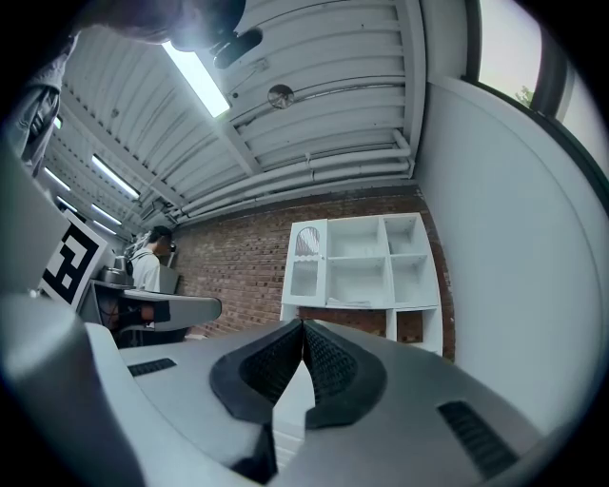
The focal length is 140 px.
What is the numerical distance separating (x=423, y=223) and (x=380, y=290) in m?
0.818

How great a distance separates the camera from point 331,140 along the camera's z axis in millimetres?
1349

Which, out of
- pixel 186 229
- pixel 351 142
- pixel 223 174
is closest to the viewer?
pixel 351 142

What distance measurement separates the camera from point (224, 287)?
1.514 meters

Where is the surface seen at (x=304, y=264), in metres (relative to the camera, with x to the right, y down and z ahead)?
(0.005, 0.121, 0.987)

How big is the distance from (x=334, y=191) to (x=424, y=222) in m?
1.023

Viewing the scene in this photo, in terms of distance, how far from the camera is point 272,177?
1.422 metres

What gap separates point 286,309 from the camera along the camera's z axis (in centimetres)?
94.0

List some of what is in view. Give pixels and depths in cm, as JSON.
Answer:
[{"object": "shelf", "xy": [362, 260], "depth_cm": 91.6}, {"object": "book", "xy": [355, 303], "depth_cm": 77.4}]

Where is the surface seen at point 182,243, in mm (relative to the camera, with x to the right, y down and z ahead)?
(-2358, -89, 2275)

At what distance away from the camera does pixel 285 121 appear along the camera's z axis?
119.3 cm

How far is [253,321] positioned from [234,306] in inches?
11.57

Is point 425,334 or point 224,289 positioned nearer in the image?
point 425,334

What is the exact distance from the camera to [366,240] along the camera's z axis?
45.23 inches

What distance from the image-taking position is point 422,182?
3.917ft

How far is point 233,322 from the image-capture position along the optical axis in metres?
1.290

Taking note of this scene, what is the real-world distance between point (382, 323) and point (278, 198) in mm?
1767

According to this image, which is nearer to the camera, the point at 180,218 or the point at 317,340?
the point at 317,340
